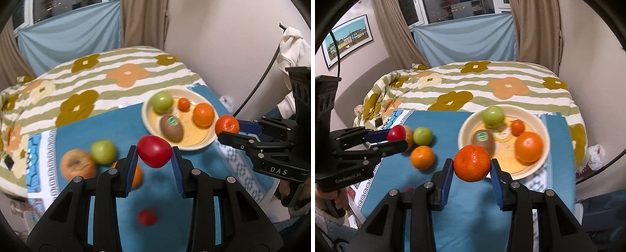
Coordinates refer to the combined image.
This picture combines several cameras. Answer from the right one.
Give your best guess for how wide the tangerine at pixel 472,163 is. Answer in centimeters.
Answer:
3.5 cm
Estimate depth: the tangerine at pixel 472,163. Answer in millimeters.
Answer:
103 mm
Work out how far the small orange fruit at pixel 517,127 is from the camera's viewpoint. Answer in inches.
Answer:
10.0 in
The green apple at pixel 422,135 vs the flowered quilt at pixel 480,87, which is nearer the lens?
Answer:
the green apple
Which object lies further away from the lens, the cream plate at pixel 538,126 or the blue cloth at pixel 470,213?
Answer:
the cream plate
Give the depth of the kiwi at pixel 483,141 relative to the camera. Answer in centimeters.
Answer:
23.3 cm
